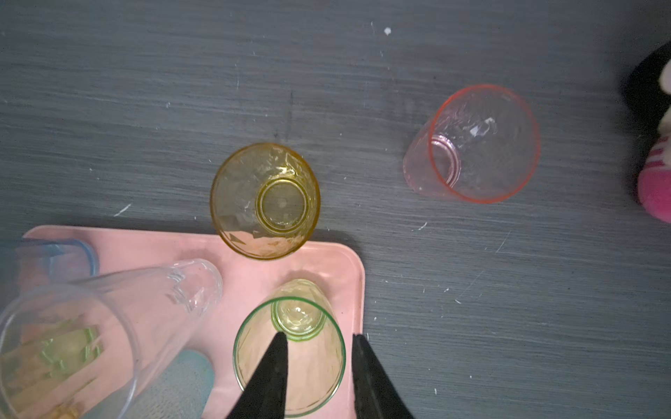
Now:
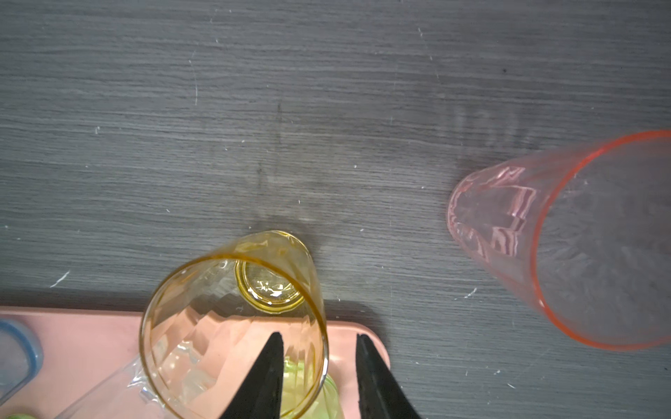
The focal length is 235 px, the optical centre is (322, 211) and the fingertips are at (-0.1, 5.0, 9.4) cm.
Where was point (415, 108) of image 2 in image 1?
[379, 98]
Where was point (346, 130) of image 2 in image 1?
[335, 110]
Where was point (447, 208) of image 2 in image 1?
[402, 164]
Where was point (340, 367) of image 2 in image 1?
[328, 282]
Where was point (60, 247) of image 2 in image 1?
[127, 185]
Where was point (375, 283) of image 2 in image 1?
[354, 217]
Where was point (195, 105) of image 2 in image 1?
[236, 91]
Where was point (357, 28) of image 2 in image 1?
[343, 49]
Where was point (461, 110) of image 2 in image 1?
[409, 100]
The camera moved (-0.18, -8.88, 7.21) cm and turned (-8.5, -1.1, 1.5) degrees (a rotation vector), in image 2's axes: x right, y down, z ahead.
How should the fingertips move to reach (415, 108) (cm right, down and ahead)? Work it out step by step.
Match in image 1: (379, 98)
Lens distortion: small, but non-square pixels can throw off triangulation
Estimated depth ≈ 17.2 cm
Right of the camera ≈ 6.8 cm
Down from the camera ≈ -7.1 cm
Offset = (right, down, depth) − fingertips = (6.8, -7.1, 17.2) − (-0.1, 5.0, 9.4) = (6.9, -12.1, 7.8) cm
Between the fingers? no
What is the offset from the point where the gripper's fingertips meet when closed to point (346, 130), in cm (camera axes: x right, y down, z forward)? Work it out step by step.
Match in image 1: (335, 110)
Lens distortion: small, but non-square pixels can throw off triangulation
Estimated depth ≈ 17.5 cm
Right of the camera ≈ 1.8 cm
Down from the camera ≈ -5.7 cm
Offset = (right, down, depth) − fingertips = (1.8, -5.7, 17.5) − (-0.1, 5.0, 9.4) = (1.9, -10.7, 8.1) cm
Between the fingers? no
